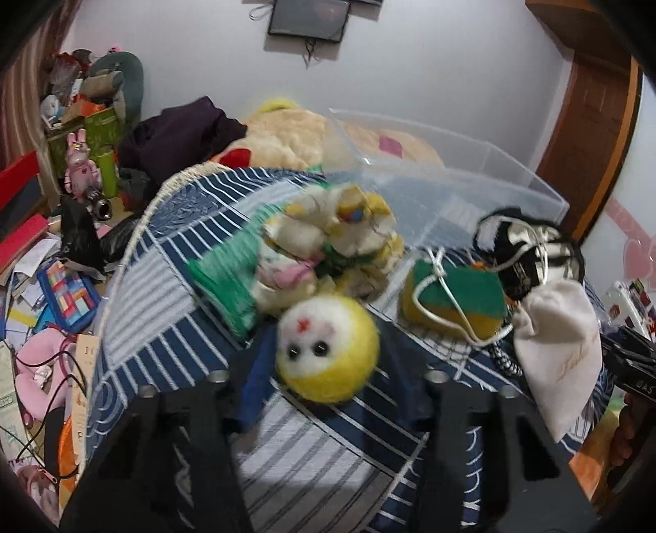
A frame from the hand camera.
How far is the yellow plush ball at pixel (326, 356) from me, looking through this camera?
Answer:
It's roughly 91 mm from the lens.
Looking at the yellow plush ball at pixel (326, 356), how wide is it?
Answer:
Somewhere near 43 mm.
